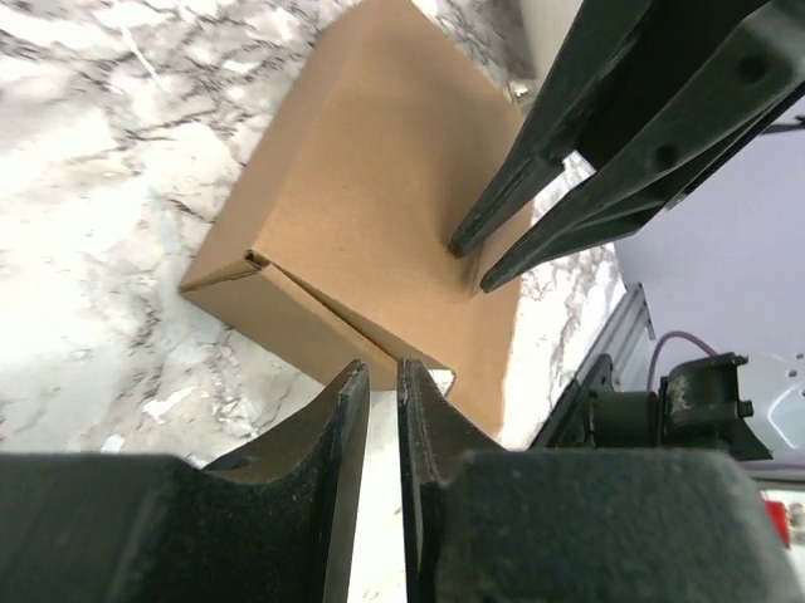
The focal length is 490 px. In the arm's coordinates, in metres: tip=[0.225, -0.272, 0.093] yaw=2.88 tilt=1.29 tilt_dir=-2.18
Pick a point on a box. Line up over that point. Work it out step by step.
Box: pixel (322, 260)
Going straight down, the gripper lands at: (232, 387)
Gap right in the image ≈ -0.005 m (measured parallel to the ground, though from here the point appears right of the landing spot)
Gap up in the image ≈ 0.040 m
Image right, in the arm's axes = (cos(yaw), sin(yaw)) = (cos(2.88), sin(2.88)) = (-0.966, 0.259)
Image up, in the arm's axes = (-sin(yaw), cos(yaw)) = (-0.259, -0.966)
Move = gap right × image right + gap up × image up = -0.005 × (-0.966, 0.259) + 0.040 × (-0.259, -0.966) = (-0.006, -0.040) m
Goal = tip + move = (0.225, -0.272) + (-0.006, -0.040) = (0.219, -0.312) m
Length of the move = √((-0.006)² + (-0.040)²) = 0.040 m
Already lined up (within 0.02 m)? 0.040 ≥ 0.02, so no
